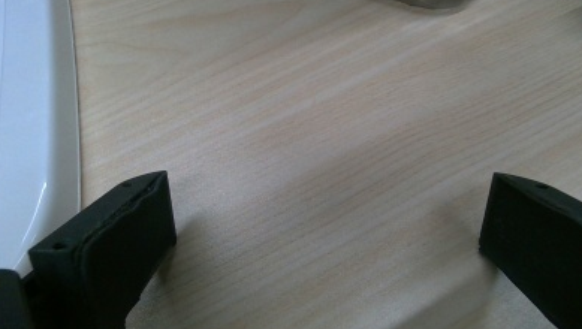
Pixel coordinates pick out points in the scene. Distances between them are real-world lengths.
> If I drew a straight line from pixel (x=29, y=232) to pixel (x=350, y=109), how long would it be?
about 106 mm
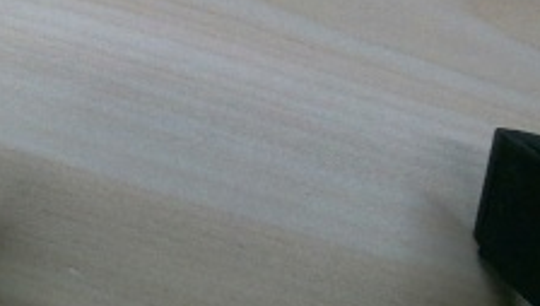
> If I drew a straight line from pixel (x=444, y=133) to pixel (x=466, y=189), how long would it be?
about 12 mm
